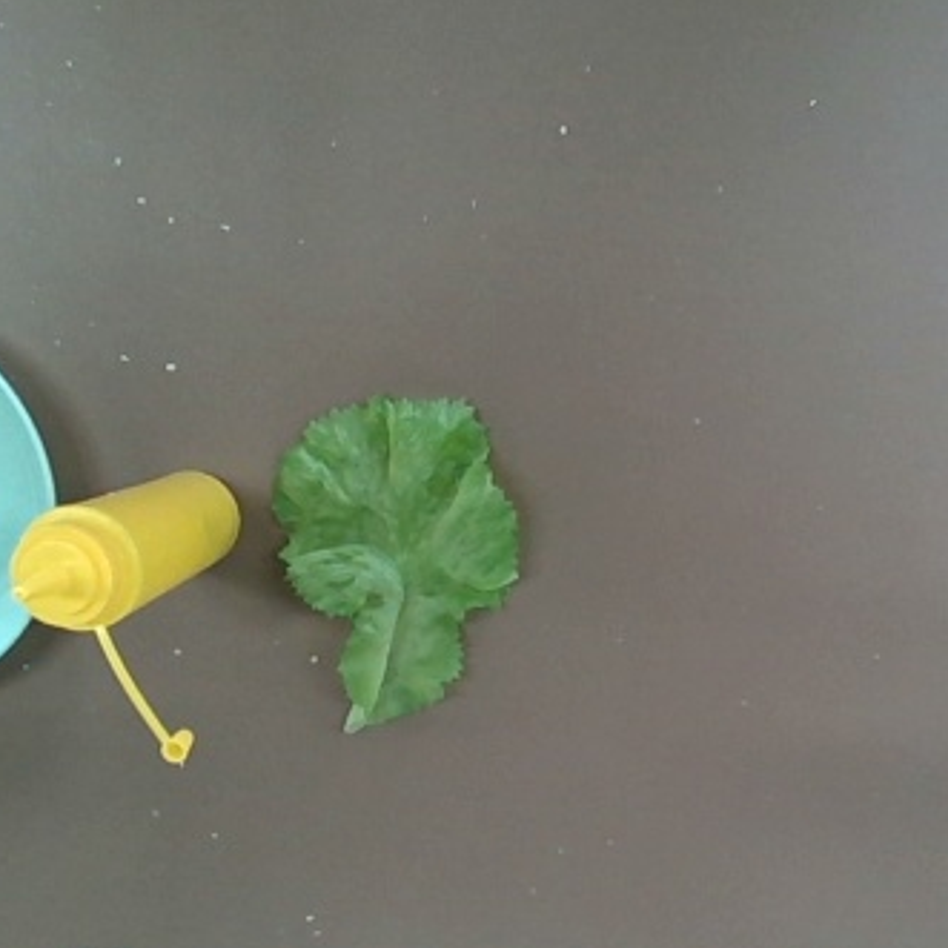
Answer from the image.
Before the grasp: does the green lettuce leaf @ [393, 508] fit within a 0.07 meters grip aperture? Nope.
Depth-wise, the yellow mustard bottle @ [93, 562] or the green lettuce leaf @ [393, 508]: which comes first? yellow mustard bottle
